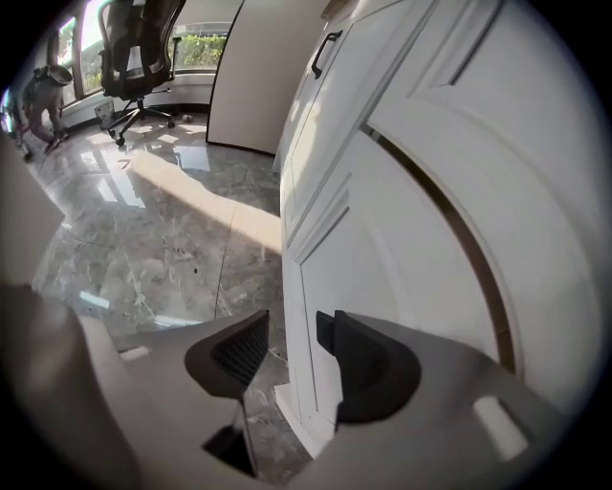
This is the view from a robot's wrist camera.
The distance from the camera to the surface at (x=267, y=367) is 12.2 inches.
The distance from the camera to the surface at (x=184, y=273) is 14.1 inches.
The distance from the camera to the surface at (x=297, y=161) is 9.8 inches.
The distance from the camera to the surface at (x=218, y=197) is 21.3 inches.
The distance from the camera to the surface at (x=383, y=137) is 3.4 inches.
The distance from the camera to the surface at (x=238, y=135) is 27.8 inches.
